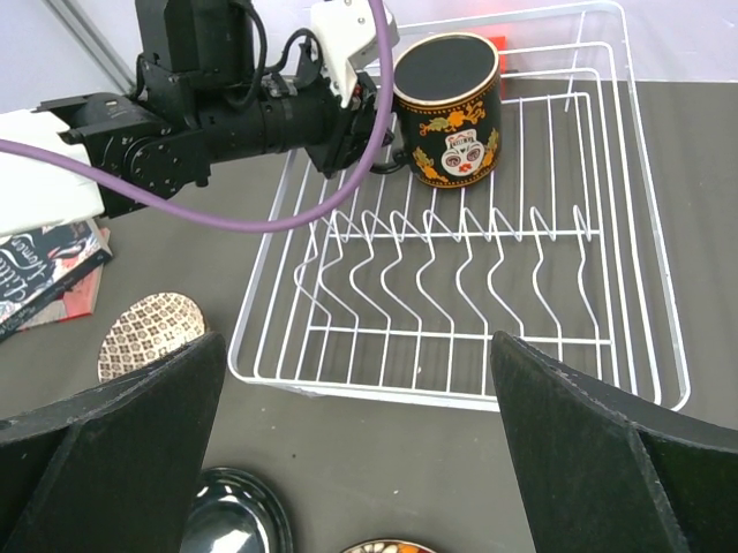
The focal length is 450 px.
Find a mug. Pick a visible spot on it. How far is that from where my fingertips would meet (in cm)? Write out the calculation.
Where the fingertips would meet: at (357, 341), depth ≈ 14.9 cm
Mug: at (446, 75), depth ≈ 41.0 cm
Ahead = object depth − fingertip depth = 41.0 − 14.9 = 26.1 cm
Right of the fingertips ≈ 7.5 cm
Down from the fingertips ≈ -20.7 cm
Straight-line distance = √(ahead² + right² + down²) = √(26.1² + 7.5² + (-20.7)²) = 34.1 cm
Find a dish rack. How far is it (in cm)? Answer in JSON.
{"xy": [381, 300], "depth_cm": 46.3}
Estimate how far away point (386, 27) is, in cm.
30.6
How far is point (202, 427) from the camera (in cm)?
12.7
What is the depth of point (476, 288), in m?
0.445
